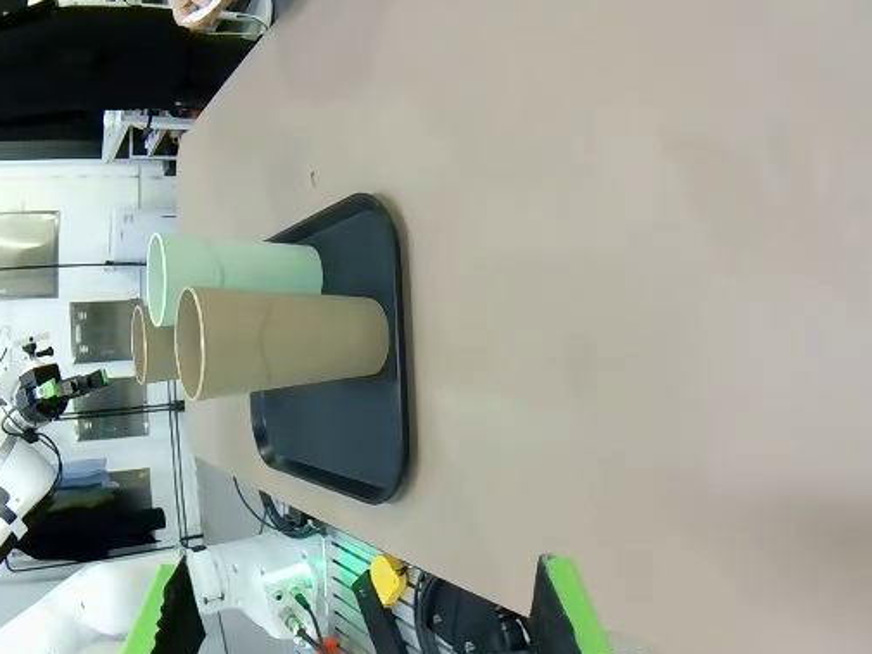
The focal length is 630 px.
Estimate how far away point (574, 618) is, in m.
0.11
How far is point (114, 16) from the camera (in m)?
1.86
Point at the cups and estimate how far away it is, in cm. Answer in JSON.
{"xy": [289, 342], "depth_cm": 45.4}
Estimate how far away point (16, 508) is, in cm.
97.8
